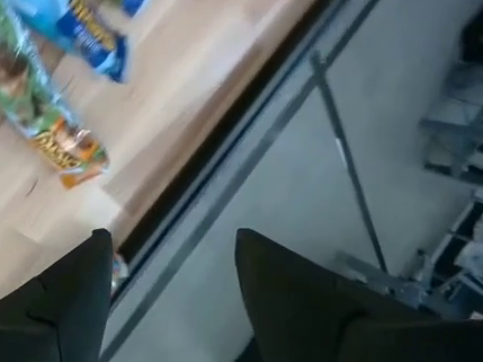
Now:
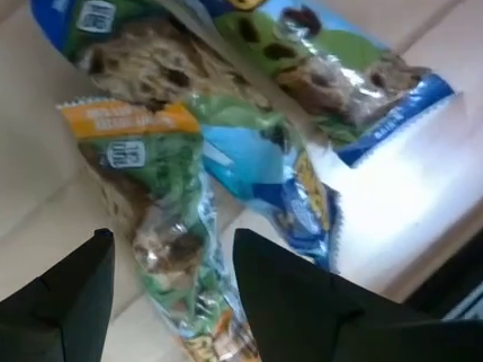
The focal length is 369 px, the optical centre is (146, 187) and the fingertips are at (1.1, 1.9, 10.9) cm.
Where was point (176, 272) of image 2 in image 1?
[12, 84]
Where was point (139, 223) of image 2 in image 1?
out of view
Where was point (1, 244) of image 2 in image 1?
out of view
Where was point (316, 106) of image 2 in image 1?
out of view
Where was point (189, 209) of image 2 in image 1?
[10, 39]
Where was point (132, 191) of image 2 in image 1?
out of view
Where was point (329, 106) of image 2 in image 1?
out of view
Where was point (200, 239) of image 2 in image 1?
[25, 62]
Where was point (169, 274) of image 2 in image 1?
[8, 86]
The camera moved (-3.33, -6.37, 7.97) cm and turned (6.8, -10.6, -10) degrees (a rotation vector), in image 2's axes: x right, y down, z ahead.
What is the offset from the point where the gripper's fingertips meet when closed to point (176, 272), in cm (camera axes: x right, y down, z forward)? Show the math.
Same point in image 1: (12, 84)
Lens distortion: small
With the camera's turn undone = (12, 84) rotated by (-6.8, 10.6, 10) degrees = (102, 119)
Disparity in y = 119 - 272 = -153 px
Pixels from centre = 119 - 187 = -68 px
Depth = (focal length * move down - pixels from centre * move ahead) / disparity = (369 * (-6.37) - (-68) * 7.97) / (-153) = (-2350.53 - (-541.96)) / (-153) = -1808.57 / (-153) = 11.8 cm
Right of the camera = (x - centre x) * depth / focal length = (176 - 146) * 11.8 / 369 = 1.0 cm
Down from the camera = (y - centre y) * depth / focal length = (272 - 187) * 11.8 / 369 = 2.7 cm
Offset = (right, down, depth) - fingertips = (1.0, 2.7, 11.8) - (1.1, 1.9, 10.9) = (-0.1, 0.8, 0.9) cm
Would the fingertips close on that exact spot? maybe
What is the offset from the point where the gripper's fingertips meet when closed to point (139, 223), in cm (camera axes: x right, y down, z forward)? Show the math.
Same point in image 1: out of view, so can't triangulate
Estimated depth: about 11.1 cm
Right of the camera = (x - centre x) * depth / focal length = (139 - 146) * 11.1 / 369 = -0.2 cm
Down from the camera = (y - centre y) * depth / focal length = (223 - 187) * 11.1 / 369 = 1.1 cm
Offset = (right, down, depth) - fingertips = (-0.2, 1.1, 11.1) - (1.1, 1.9, 10.9) = (-1.3, -0.8, 0.2) cm
Would the fingertips close on that exact spot? yes
